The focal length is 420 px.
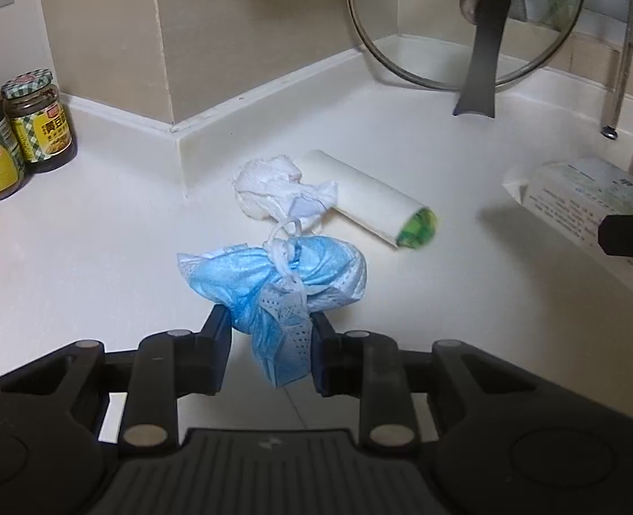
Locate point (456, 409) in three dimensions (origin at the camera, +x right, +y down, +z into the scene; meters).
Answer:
(0.028, 0.030, 0.077)

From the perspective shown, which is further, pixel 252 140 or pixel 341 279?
pixel 252 140

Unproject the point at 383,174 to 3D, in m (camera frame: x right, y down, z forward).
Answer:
(0.062, -0.074, 0.375)

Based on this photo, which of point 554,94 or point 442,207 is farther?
point 554,94

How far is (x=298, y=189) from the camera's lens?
0.938 ft

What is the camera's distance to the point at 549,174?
210 mm

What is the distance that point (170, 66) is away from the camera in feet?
0.938

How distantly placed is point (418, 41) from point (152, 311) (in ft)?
1.897

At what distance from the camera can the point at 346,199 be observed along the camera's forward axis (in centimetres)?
30.1

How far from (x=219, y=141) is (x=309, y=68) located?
0.160 meters

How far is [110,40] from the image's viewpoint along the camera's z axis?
29.9 cm

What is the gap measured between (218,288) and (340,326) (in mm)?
110

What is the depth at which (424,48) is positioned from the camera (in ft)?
1.945

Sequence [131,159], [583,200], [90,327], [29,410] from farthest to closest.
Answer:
[131,159] > [90,327] > [583,200] > [29,410]

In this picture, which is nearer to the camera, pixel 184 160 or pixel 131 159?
pixel 184 160

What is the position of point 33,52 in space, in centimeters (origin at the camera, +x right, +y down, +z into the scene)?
(-31.4, -22.4, 35.2)

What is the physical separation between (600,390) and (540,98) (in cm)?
49.0

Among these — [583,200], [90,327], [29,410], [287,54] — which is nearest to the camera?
[29,410]

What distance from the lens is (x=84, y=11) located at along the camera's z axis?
29.6 cm

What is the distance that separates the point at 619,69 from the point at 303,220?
1.676ft

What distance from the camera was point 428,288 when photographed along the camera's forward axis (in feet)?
0.881

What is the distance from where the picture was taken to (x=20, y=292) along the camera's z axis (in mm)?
249

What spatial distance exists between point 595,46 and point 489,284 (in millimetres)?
473
